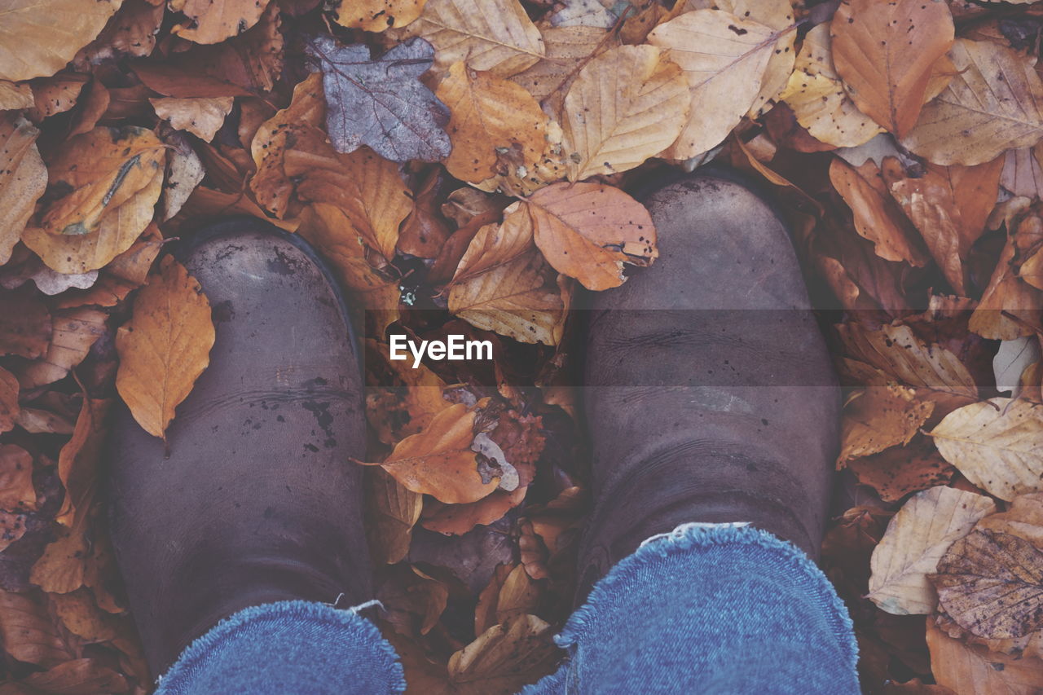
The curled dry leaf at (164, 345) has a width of 4 centimeters.
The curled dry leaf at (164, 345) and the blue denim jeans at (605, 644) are 23 centimeters apart.
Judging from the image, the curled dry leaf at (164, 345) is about 7 centimeters long.
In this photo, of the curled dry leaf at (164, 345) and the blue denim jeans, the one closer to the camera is the blue denim jeans.
